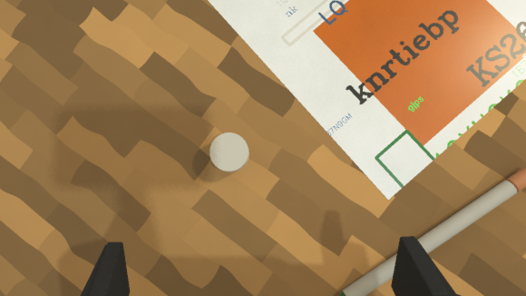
1. Which direction, left or right, aligns the end effector with the pen?
right
2. what's the side-to-side gap from the fingers to the cap
Give it in inches.
left 0.4
3. Is the target, pixel (10, 89), left or right of where the fingers are?
left
4. How far am I from pixel (0, 6), measured at the fingertips in inches?
7.9
5. What left-right shift would put the TCP in line with pixel (435, 191) in inches?
right 3.5
6. fingertips to the cap, forward component along the gripper's pointing direction only in inches?
2.7
7. How far back from the lens is pixel (10, 89) in inches?
9.3
